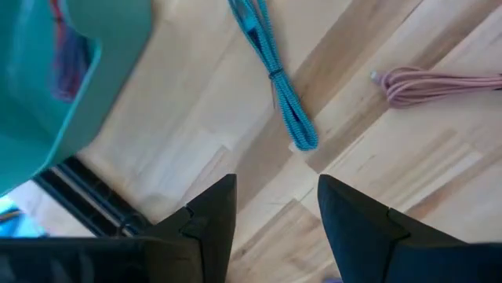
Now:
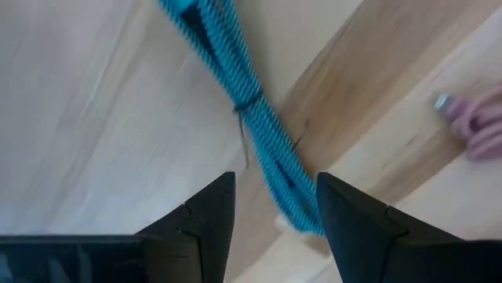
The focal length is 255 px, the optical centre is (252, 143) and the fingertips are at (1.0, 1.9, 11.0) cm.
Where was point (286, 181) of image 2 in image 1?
[295, 118]
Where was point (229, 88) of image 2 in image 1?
[267, 63]
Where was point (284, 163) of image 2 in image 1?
[294, 108]
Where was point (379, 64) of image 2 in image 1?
[343, 54]
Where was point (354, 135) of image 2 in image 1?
[331, 94]
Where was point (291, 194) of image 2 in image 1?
[298, 127]
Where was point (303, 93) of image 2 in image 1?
[304, 70]
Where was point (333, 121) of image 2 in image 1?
[320, 85]
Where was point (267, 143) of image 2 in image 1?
[285, 95]
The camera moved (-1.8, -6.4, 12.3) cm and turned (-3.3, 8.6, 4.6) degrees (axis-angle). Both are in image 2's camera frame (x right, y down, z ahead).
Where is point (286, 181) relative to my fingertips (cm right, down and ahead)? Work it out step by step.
Match in image 1: (295, 118)
Lens distortion: small
Without the rotation = (295, 118) rotated by (3.3, -8.6, -4.6) degrees = (254, 102)
Disparity in y = 102 - 181 = -79 px
Pixels from centre = 102 - 143 = -41 px
Depth = (focal length * move down - pixels from centre * move ahead) / disparity = (255 * (-6.4) - (-41) * 12.3) / (-79) = (-1632 - (-504.3)) / (-79) = -1127.7 / (-79) = 14.3 cm
Right of the camera = (x - centre x) * depth / focal length = (286 - 252) * 14.3 / 255 = 1.9 cm
Down from the camera = (y - centre y) * depth / focal length = (181 - 143) * 14.3 / 255 = 2.1 cm
From the fingertips = (right, down, depth) - fingertips = (1.9, 2.1, 14.3) - (1.0, 1.9, 11.0) = (0.9, 0.2, 3.3) cm
Is that point where the fingertips would close? no
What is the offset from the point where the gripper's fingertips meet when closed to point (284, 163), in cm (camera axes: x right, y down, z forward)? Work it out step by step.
Match in image 1: (294, 108)
Lens distortion: small
Without the rotation = (294, 108) rotated by (3.3, -8.6, -4.6) degrees = (252, 92)
Disparity in y = 92 - 163 = -71 px
Pixels from centre = 92 - 143 = -51 px
Depth = (focal length * move down - pixels from centre * move ahead) / disparity = (255 * (-6.4) - (-51) * 12.3) / (-71) = (-1632 - (-627.3)) / (-71) = -1004.7 / (-71) = 14.2 cm
Right of the camera = (x - centre x) * depth / focal length = (284 - 252) * 14.2 / 255 = 1.8 cm
Down from the camera = (y - centre y) * depth / focal length = (163 - 143) * 14.2 / 255 = 1.1 cm
From the fingertips = (right, down, depth) - fingertips = (1.8, 1.1, 14.2) - (1.0, 1.9, 11.0) = (0.8, -0.8, 3.2) cm
Is that point where the fingertips would close? no
